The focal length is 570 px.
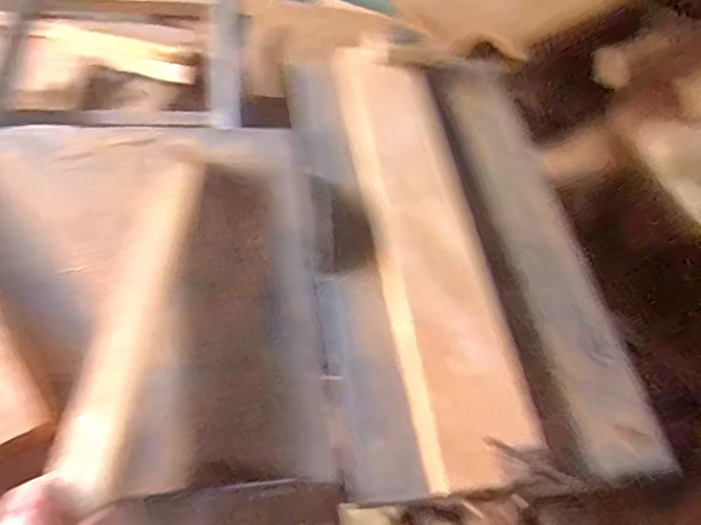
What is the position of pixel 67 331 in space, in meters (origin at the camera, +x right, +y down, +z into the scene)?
(-0.373, 0.092, 0.746)

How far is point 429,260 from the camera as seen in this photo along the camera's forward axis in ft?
2.767

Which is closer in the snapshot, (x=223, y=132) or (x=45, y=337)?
(x=45, y=337)

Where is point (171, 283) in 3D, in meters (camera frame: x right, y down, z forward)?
(-0.225, 0.027, 0.712)

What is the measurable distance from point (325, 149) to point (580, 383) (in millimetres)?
585

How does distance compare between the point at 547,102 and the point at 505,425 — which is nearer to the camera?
the point at 505,425

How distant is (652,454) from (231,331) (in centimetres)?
58.6

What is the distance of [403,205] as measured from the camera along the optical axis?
91.5 cm

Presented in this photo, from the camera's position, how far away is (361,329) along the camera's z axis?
75.3 centimetres

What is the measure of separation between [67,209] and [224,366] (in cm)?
38.7

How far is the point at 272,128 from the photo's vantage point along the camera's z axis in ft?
3.641

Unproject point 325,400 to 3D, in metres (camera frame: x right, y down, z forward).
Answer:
(-0.032, 0.173, 0.711)

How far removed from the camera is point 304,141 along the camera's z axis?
43.01 inches

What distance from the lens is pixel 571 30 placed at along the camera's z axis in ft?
4.380

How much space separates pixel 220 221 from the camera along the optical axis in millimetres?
894

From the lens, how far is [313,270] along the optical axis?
2.717 ft

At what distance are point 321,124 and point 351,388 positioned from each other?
1.824 ft

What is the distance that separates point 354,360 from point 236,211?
332mm

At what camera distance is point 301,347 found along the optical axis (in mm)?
761

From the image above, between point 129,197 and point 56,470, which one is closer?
point 56,470

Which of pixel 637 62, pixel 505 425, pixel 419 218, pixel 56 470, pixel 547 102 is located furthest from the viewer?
pixel 547 102

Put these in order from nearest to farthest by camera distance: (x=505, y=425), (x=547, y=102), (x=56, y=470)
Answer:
1. (x=56, y=470)
2. (x=505, y=425)
3. (x=547, y=102)

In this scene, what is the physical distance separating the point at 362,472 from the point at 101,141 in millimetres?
642
